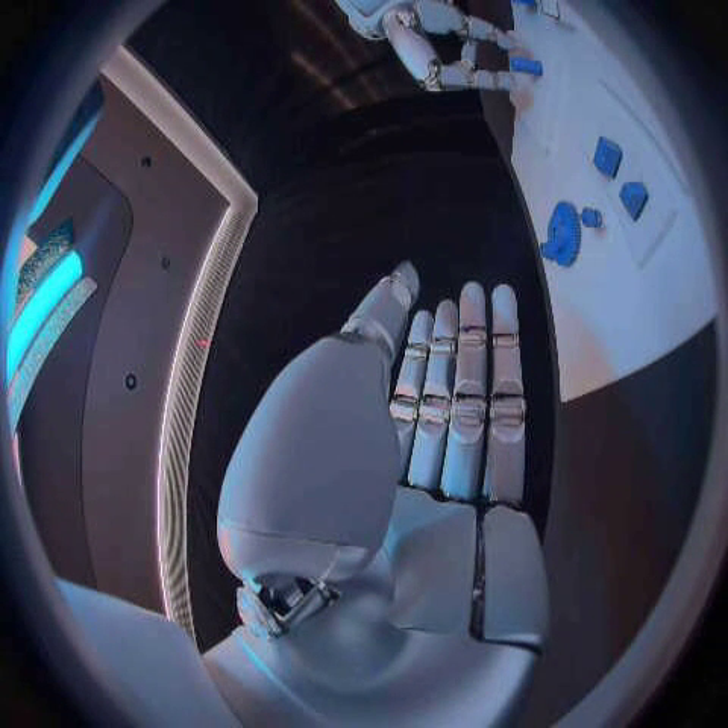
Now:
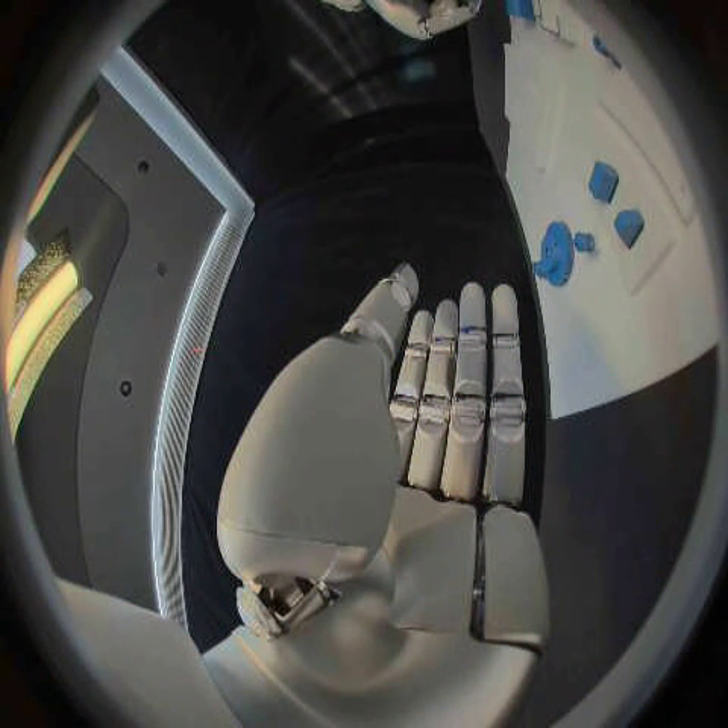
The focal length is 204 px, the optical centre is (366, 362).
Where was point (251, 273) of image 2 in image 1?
[254, 267]
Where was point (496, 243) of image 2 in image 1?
[501, 232]
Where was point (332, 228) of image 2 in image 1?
[336, 219]
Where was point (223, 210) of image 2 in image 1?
[227, 203]
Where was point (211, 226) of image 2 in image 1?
[215, 220]
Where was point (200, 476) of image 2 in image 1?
[206, 470]
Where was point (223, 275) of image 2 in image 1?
[227, 269]
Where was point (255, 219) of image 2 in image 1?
[258, 213]
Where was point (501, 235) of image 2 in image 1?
[506, 225]
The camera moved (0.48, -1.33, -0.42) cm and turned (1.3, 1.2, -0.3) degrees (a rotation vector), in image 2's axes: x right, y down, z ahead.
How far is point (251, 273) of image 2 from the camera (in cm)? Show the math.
In image 1: (254, 267)
Lens distortion: too large to triangulate
Depth ≈ 122.3 cm
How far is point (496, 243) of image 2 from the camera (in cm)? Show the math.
In image 1: (501, 232)
Lens distortion: too large to triangulate
Depth ≈ 64.6 cm
